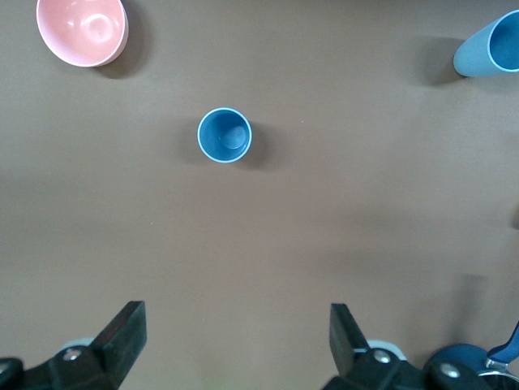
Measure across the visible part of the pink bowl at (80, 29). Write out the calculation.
Physical size ≈ 13.4 cm
Edge pixels: (40, 33), (127, 33)
Apparent size = 127 - 40 = 87 px
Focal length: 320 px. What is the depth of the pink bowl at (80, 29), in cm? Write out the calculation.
Depth = focal length * physical size / apparent size = 320 * 13.4 / 87 = 49.3 cm
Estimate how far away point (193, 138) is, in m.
0.562
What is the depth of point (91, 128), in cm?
56.2
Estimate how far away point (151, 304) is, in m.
0.632
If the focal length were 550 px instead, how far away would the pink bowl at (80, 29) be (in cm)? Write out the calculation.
Depth = focal length * physical size / apparent size = 550 * 13.4 / 87 = 84.7 cm
